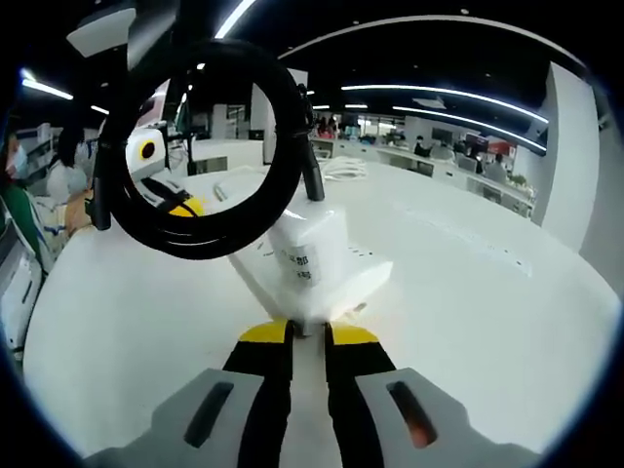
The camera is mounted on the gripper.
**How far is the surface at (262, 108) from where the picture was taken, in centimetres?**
399.6 centimetres

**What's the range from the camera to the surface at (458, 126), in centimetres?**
347.8 centimetres

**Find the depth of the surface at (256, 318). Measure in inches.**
5.2 inches

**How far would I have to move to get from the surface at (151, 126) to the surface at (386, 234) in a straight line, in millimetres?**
740 millimetres

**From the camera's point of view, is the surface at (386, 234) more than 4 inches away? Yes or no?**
Yes

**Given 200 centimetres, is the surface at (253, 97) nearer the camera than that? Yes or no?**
No

